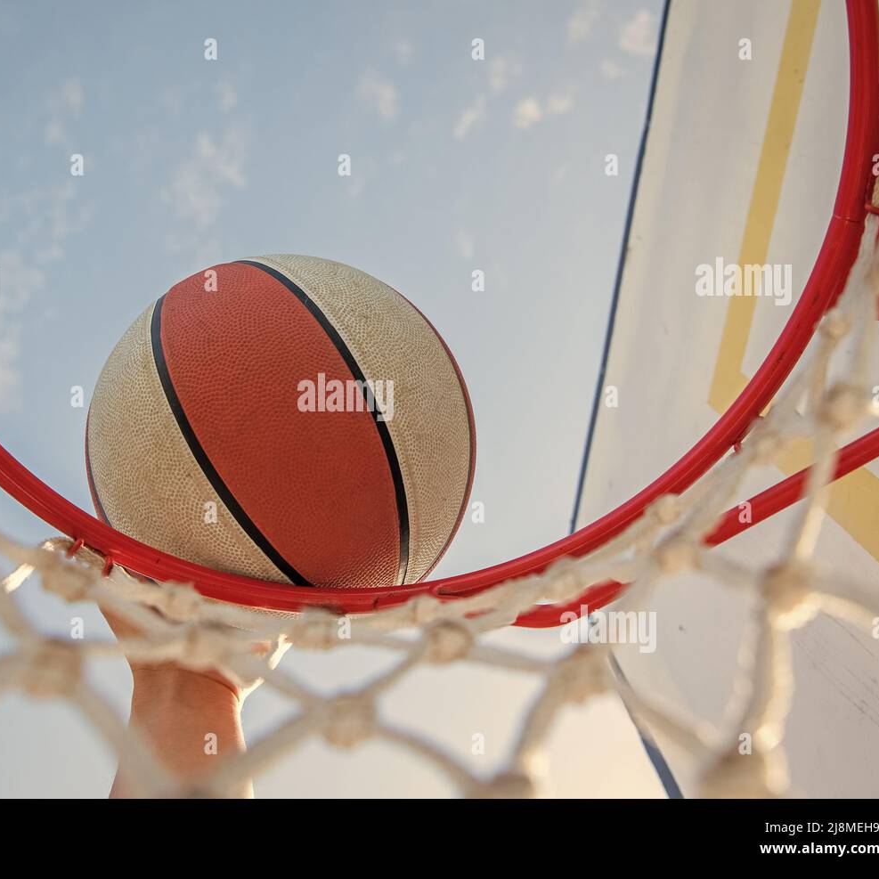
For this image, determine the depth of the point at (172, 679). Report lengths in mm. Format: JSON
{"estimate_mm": 745}

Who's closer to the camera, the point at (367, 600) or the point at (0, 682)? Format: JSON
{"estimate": "point at (0, 682)"}

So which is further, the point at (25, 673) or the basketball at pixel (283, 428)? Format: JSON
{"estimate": "basketball at pixel (283, 428)"}

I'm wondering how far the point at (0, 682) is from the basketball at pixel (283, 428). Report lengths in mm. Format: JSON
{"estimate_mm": 271}

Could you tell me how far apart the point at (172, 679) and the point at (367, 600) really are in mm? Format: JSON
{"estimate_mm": 142}

